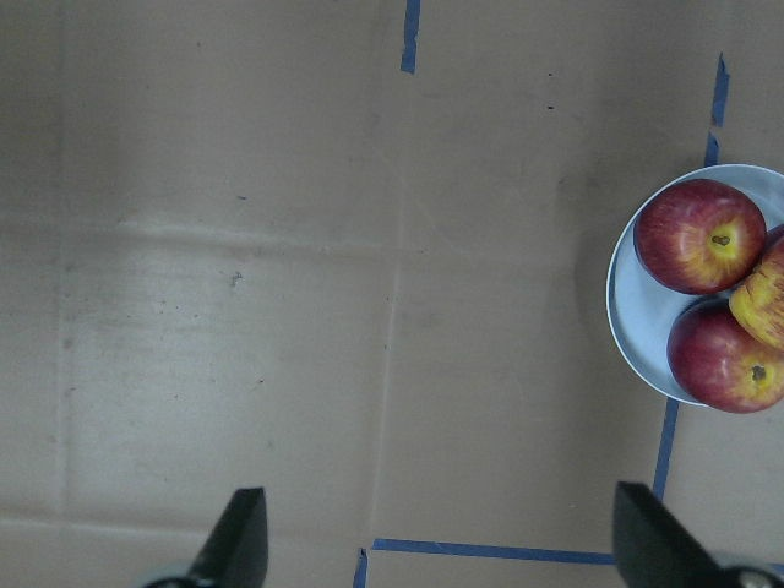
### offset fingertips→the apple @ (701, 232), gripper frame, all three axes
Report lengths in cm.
18.4 cm right, 7.4 cm up, 21.6 cm forward

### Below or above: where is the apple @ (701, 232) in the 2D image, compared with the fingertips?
above

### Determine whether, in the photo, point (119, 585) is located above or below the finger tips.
below

